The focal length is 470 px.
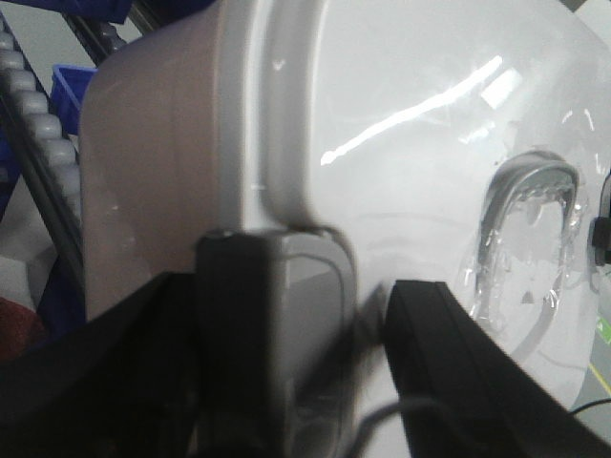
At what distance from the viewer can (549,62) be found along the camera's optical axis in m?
0.15

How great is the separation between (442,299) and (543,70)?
90 millimetres

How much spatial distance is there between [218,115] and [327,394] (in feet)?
0.21

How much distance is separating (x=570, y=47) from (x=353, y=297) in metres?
0.12

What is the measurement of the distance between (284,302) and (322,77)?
4.4 centimetres

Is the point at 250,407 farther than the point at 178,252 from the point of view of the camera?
No

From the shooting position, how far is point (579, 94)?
16.8cm

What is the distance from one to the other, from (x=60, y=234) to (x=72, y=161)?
72 mm

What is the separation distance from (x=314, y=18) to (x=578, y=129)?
130 mm

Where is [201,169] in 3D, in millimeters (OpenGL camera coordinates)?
(-19, 8, -98)

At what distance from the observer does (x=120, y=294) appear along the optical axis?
0.13 meters

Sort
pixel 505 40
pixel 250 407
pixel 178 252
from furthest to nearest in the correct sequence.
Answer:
pixel 505 40 → pixel 178 252 → pixel 250 407

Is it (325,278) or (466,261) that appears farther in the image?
(466,261)

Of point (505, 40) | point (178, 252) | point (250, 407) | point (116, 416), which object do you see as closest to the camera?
point (116, 416)

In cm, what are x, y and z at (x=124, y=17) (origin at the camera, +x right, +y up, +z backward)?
(-20.4, 22.9, -57.0)

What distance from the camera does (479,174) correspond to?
0.13m

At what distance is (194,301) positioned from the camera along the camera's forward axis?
0.09m

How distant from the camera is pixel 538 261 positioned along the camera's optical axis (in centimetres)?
17.6

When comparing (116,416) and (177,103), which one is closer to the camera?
(116,416)

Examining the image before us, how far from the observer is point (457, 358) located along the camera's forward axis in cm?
8.0

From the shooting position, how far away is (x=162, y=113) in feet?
0.34

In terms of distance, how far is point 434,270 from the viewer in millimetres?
131

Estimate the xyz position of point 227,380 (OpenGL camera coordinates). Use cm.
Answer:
(-1.3, -3.3, -9.2)
